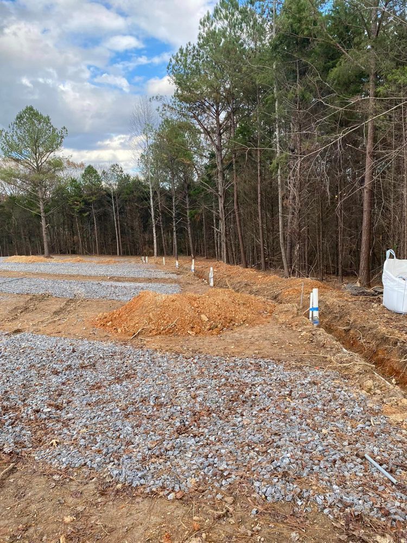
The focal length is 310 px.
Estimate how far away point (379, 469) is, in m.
2.586
